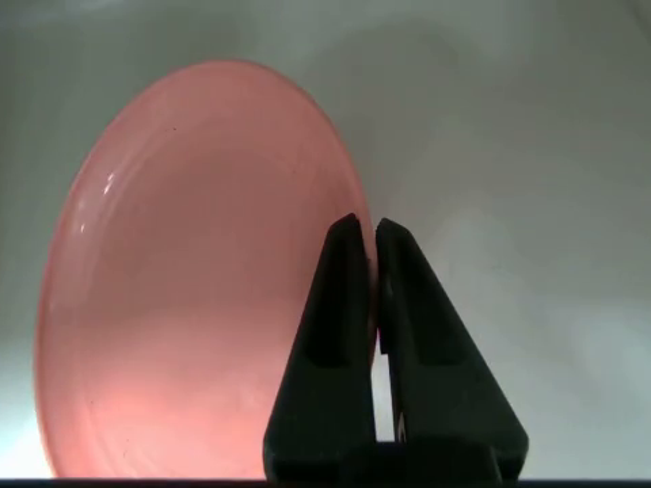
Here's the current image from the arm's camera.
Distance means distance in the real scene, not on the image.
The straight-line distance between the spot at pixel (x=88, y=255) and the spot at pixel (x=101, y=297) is 20 millimetres.
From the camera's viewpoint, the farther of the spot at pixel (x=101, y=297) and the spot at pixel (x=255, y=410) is the spot at pixel (x=101, y=297).
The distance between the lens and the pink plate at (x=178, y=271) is 187 millimetres.
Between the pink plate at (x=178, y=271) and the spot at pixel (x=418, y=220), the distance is 108 millimetres.
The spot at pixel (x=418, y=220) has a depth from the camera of 202 millimetres.
